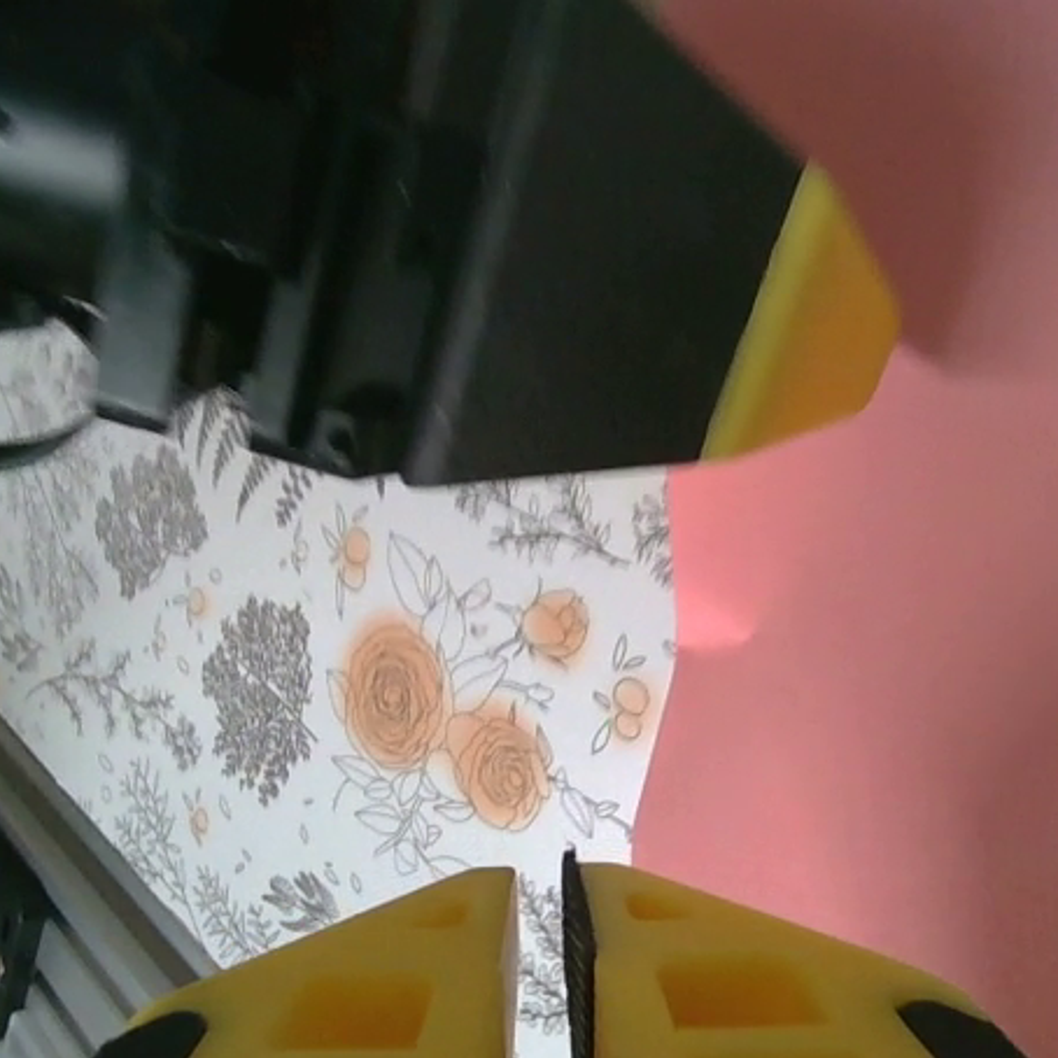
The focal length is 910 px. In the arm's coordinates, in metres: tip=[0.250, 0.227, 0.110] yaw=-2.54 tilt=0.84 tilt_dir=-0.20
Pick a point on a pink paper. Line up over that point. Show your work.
Pink paper: at (905, 763)
Where the gripper would land: (864, 794)
Gap right in the picture ≈ 0.008 m
Gap up in the picture ≈ 0.007 m
Picture right, in the arm's axes = (cos(yaw), sin(yaw)) = (cos(-2.54), sin(-2.54)) = (-0.824, -0.566)
Picture up, in the arm's axes = (-sin(yaw), cos(yaw)) = (0.566, -0.824)
Move = gap right * picture right + gap up * picture up = 0.008 * (-0.824, -0.566) + 0.007 * (0.566, -0.824) = (-0.003, -0.010) m
New position = tip + move = (0.250, 0.227) + (-0.003, -0.010) = (0.247, 0.217) m
Distance to move = sqrt((-0.003)^2 + (-0.010)^2) = 0.010 m
Lined up before the move (within 0.02 m)? 0.010 < 0.02, so yes
